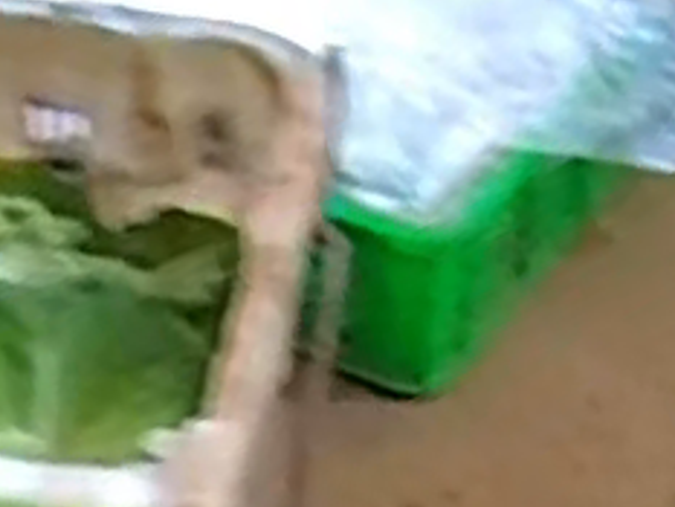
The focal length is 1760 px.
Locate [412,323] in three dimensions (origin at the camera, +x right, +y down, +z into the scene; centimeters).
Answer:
(5.0, 4.6, 115.9)

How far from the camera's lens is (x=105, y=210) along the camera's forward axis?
976 millimetres

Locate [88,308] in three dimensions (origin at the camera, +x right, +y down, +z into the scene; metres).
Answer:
(-0.113, 0.025, 0.813)

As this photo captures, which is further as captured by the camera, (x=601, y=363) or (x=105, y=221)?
(x=601, y=363)

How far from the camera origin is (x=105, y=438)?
0.802 metres

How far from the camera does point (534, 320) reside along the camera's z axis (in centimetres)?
128.4

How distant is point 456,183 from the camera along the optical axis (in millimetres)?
1196

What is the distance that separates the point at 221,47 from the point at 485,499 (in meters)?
0.403

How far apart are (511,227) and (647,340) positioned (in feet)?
0.436

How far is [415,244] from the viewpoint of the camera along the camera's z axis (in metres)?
1.148

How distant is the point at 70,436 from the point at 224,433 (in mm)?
150

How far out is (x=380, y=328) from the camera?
116.2 centimetres

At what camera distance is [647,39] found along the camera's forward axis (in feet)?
4.196

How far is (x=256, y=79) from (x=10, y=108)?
0.157m

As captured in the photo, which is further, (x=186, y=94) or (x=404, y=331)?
(x=404, y=331)

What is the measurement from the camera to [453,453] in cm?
117.5

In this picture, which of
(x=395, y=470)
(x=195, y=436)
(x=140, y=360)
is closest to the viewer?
(x=195, y=436)

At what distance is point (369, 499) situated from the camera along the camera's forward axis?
44.68 inches

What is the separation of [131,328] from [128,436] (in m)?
0.051

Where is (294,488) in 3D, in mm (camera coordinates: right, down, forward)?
(-19, 105, 800)

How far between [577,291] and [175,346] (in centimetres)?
54.2

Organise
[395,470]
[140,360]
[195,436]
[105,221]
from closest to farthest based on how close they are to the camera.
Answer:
1. [195,436]
2. [140,360]
3. [105,221]
4. [395,470]

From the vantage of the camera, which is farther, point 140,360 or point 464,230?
point 464,230
